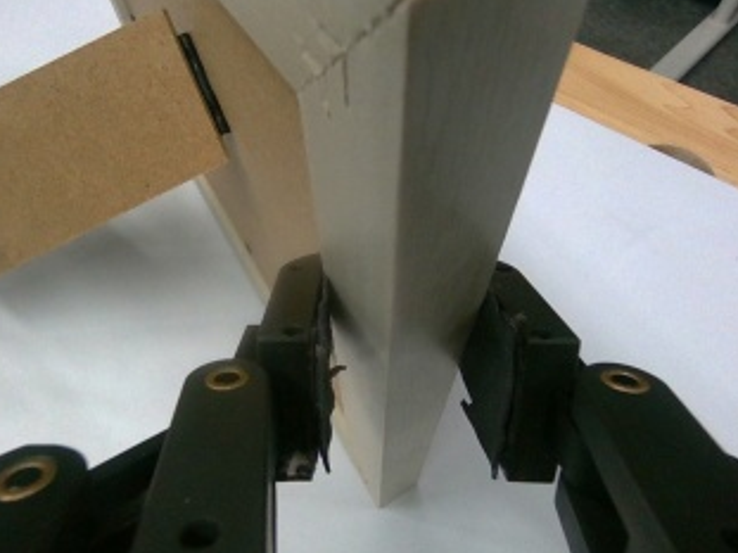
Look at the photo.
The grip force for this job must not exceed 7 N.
Measure the straight-line distance from the point seen at x=55, y=157 to the point at x=72, y=188. I need it in m.
0.012 metres

please estimate depth for the point at x=736, y=43
I need it in m.
1.357 metres

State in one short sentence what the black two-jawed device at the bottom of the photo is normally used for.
It is used for grasping and holding objects.

Tell me the distance from the viewpoint to the point seen at x=55, y=157. I need it in m.
0.177 metres

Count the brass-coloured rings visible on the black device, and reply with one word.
Three

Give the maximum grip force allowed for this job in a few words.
7 N at most

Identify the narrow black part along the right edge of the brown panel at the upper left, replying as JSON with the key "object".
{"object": "hinge"}

